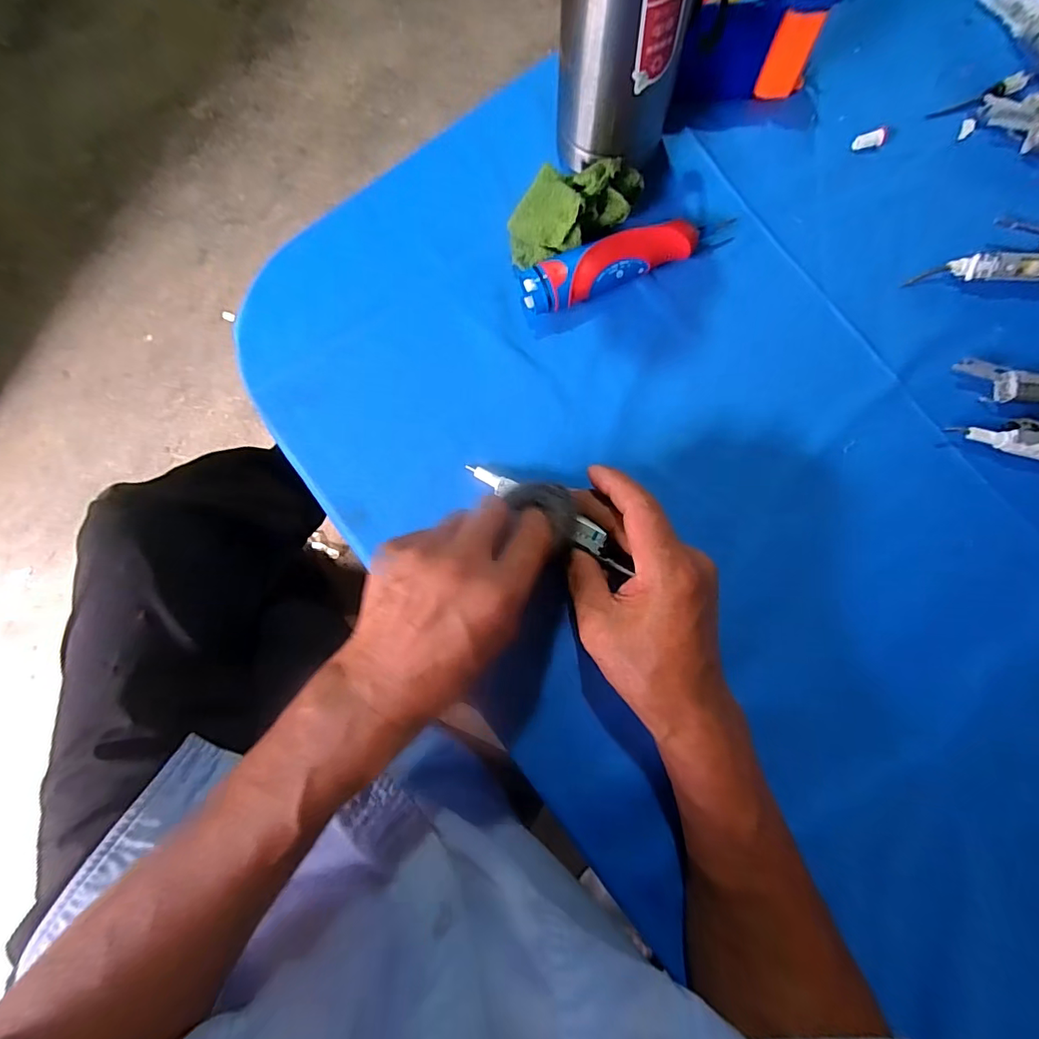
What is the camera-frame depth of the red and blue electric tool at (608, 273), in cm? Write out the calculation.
Opposite edges: (521, 301), (698, 230)
Physical span across the line of sight ≈ 13.5 cm
Span in the image = √((698 - 521)² + (301 - 230)²) = 191 px
Focal length ≈ 500 px
Depth = focal length · physical span / span in the image = 500 · 13.5 / 191 = 35.3 cm
